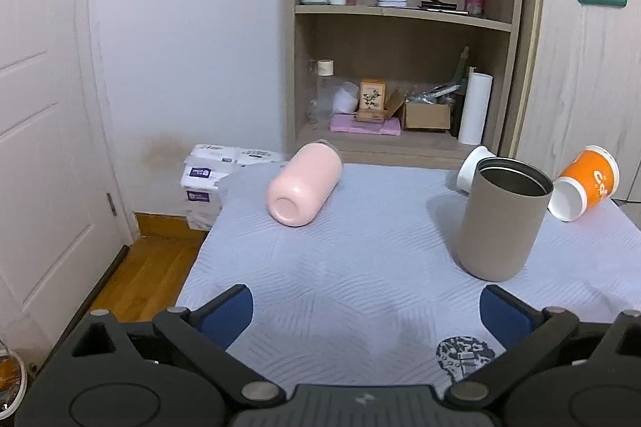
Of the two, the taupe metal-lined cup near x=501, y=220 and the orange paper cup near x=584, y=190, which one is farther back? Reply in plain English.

Comparing how far the taupe metal-lined cup near x=501, y=220 and the orange paper cup near x=584, y=190 are from the camera, the farther is the orange paper cup.

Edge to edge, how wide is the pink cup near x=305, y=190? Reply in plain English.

The breadth of the pink cup near x=305, y=190 is about 0.059 metres.

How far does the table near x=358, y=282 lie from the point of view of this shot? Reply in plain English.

The table near x=358, y=282 sits 0.317 metres from the camera.

